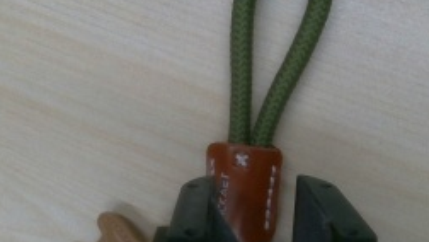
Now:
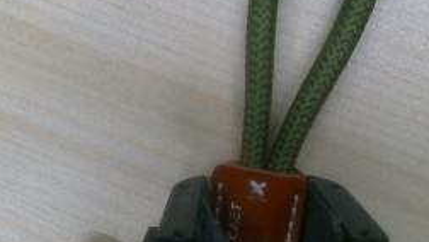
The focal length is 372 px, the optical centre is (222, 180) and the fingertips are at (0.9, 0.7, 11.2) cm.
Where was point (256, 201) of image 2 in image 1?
[240, 171]
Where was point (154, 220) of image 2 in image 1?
[161, 193]
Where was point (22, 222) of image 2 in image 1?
[59, 195]
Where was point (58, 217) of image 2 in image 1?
[86, 190]
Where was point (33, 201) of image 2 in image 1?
[67, 178]
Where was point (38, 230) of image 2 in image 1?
[70, 202]
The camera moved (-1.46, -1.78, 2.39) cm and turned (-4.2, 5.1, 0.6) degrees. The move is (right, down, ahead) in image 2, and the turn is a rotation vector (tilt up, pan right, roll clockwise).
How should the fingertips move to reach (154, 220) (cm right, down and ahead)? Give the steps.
Match in image 1: (161, 193)
Lens distortion: small
Corrected for the turn = (161, 193) rotated by (4.2, -5.1, -0.6) degrees = (126, 167)
Disparity in y = 167 - 220 = -53 px
Pixels from centre = 167 - 180 = -13 px
Depth = (focal length × move down - pixels from centre × move ahead) / disparity = (372 × (-1.78) - (-13) × 2.39) / (-53) = (-662.16 - (-31.07)) / (-53) = -631.09 / (-53) = 11.9 cm
Right of the camera = (x - centre x) × depth / focal length = (154 - 222) × 11.9 / 372 = -2.2 cm
Down from the camera = (y - centre y) × depth / focal length = (220 - 180) × 11.9 / 372 = 1.3 cm
From the fingertips = (right, down, depth) - fingertips = (-2.2, 1.3, 11.9) - (0.9, 0.7, 11.2) = (-3.1, 0.6, 0.7) cm
Between the fingers? maybe
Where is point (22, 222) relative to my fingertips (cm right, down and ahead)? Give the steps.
Match in image 1: (59, 195)
Lens distortion: small
Corrected for the turn = (59, 195) rotated by (4.2, -5.1, -0.6) degrees = (18, 170)
Disparity in y = 170 - 222 = -52 px
Pixels from centre = 170 - 180 = -10 px
Depth = (focal length × move down - pixels from centre × move ahead) / disparity = (372 × (-1.78) - (-10) × 2.39) / (-52) = (-662.16 - (-23.9)) / (-52) = -638.26 / (-52) = 12.3 cm
Right of the camera = (x - centre x) × depth / focal length = (22 - 222) × 12.3 / 372 = -6.6 cm
Down from the camera = (y - centre y) × depth / focal length = (222 - 180) × 12.3 / 372 = 1.4 cm
From the fingertips = (right, down, depth) - fingertips = (-6.6, 1.4, 12.3) - (0.9, 0.7, 11.2) = (-7.5, 0.7, 1.1) cm
Between the fingers? no
